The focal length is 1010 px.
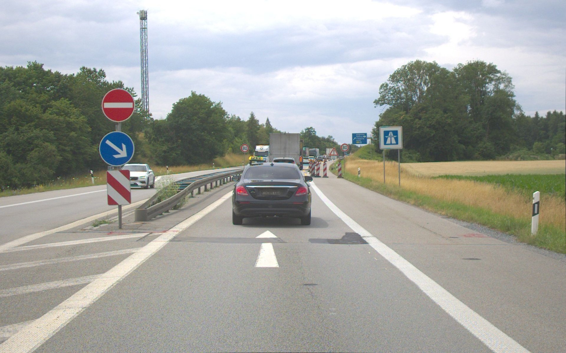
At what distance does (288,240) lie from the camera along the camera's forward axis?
1948 centimetres

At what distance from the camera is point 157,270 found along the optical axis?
13910 millimetres

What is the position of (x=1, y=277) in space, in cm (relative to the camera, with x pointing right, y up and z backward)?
(-358, -133, -1293)

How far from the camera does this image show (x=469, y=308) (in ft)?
35.1

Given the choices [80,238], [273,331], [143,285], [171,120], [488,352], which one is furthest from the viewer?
[171,120]

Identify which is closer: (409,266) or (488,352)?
(488,352)

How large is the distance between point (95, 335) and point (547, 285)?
21.2 feet

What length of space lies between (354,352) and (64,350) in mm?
2324

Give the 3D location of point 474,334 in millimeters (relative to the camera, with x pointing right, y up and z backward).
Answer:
(1732, -1445, -9067)

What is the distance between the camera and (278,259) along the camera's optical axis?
51.8 feet

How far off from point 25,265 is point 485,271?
257 inches

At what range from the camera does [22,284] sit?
12181mm

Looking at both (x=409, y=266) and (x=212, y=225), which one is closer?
(x=409, y=266)

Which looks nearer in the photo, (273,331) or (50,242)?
(273,331)

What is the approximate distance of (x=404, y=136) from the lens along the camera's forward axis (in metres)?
56.3

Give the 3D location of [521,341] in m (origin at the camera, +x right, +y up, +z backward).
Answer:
(2.07, -1.44, -8.70)

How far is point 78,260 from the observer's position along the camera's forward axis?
1508 cm

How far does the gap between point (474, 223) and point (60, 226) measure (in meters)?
10.2

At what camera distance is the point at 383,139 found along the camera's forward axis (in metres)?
56.2

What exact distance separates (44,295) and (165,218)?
14.7 m

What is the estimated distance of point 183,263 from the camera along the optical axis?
15.0 meters

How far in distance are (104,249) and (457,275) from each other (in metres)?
6.37

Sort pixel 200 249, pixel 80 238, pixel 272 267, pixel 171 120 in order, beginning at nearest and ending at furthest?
pixel 272 267, pixel 200 249, pixel 80 238, pixel 171 120
